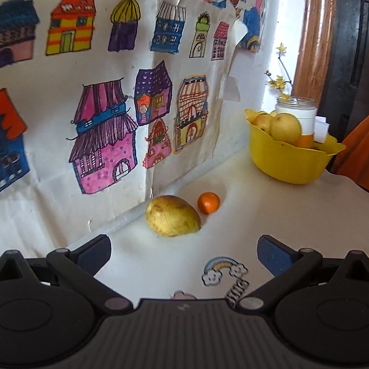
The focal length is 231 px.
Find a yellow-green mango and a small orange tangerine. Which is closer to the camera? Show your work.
Yellow-green mango: at (173, 216), depth ~ 26.2 cm
Small orange tangerine: at (208, 202), depth ~ 32.3 cm
Compare the depths: 26.2 < 32.3
Answer: yellow-green mango
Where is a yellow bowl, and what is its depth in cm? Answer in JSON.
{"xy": [284, 161], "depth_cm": 37.5}
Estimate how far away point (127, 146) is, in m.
0.24
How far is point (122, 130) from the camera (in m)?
0.22
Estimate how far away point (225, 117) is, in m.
0.41
